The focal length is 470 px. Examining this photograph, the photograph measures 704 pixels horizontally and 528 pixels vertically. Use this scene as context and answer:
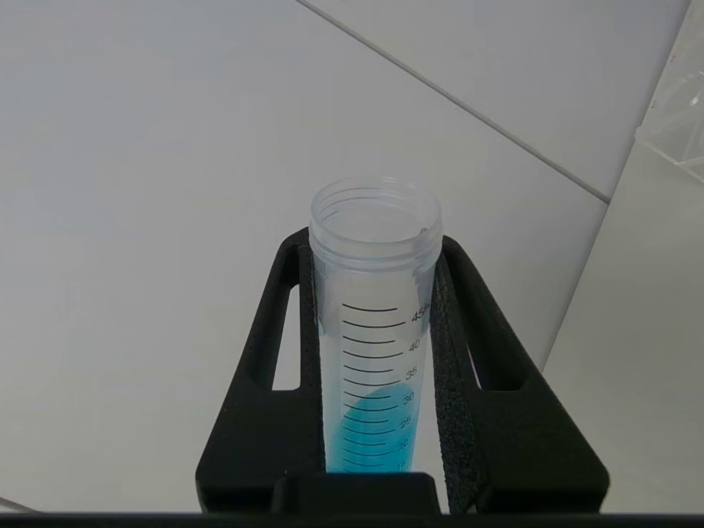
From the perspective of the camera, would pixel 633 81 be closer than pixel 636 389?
No

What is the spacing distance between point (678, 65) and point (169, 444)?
0.43 meters

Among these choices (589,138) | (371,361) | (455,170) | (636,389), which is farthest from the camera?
(589,138)

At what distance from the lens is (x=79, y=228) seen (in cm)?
30.2

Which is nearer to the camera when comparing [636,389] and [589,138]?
[636,389]

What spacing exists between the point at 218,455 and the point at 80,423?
28.9 cm

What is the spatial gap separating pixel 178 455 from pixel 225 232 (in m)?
0.16

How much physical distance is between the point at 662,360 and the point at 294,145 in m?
0.29

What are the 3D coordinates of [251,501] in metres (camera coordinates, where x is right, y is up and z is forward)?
(-0.014, -0.032, 0.064)

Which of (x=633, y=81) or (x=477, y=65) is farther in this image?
(x=633, y=81)

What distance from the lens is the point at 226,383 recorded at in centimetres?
32.8

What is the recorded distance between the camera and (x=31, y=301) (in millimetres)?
291

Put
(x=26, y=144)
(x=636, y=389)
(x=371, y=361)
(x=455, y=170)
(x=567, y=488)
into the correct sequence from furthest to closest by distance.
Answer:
(x=455, y=170) → (x=636, y=389) → (x=26, y=144) → (x=371, y=361) → (x=567, y=488)

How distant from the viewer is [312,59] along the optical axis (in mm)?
361

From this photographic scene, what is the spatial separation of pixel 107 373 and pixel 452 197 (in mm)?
288

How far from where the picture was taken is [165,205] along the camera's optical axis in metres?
0.32

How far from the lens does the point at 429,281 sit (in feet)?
0.39

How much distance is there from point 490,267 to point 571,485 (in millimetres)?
348

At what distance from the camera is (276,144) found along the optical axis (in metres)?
0.35

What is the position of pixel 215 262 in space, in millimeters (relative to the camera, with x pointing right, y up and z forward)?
(-96, 1, 330)

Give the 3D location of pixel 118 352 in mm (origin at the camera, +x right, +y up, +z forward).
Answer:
(-155, -59, 306)

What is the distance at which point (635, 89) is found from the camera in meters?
0.46

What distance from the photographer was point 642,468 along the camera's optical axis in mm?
297
